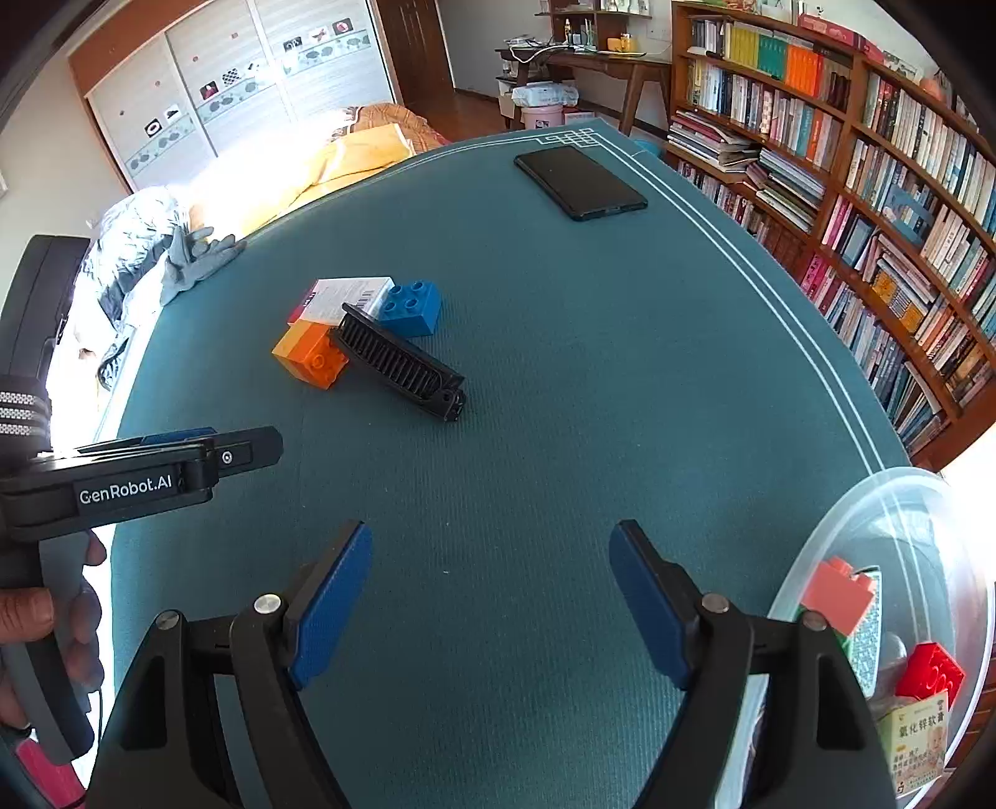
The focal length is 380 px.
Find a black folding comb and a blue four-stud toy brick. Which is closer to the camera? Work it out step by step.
Black folding comb: at (403, 366), depth: about 20.2 cm
Blue four-stud toy brick: at (409, 310), depth: about 22.5 cm
Comparison: 20.2 < 22.5
Closer: black folding comb
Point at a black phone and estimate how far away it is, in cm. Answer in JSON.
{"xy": [579, 183], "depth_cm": 30.3}
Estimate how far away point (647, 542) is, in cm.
9.3
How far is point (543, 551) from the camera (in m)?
0.163
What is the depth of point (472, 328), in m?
0.238
